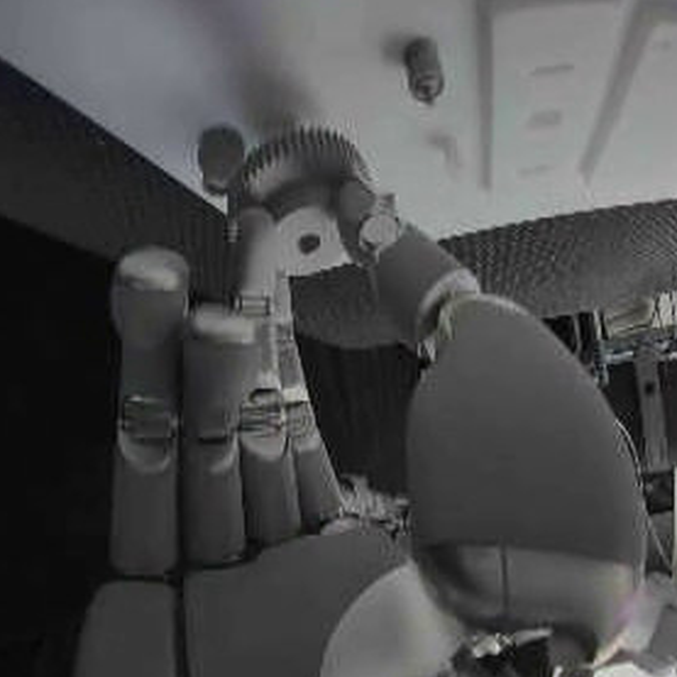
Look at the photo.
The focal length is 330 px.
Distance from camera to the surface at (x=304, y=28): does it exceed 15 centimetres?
No.
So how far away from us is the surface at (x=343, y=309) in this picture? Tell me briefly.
I'd say 42.9 centimetres.
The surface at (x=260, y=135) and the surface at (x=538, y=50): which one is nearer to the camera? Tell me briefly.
I'd say the surface at (x=538, y=50).
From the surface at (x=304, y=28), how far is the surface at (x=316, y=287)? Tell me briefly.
25.8 centimetres or so.
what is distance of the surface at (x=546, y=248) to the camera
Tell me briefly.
27.8 centimetres, roughly.
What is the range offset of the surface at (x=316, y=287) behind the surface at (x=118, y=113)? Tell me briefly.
Around 23.6 centimetres, I think.
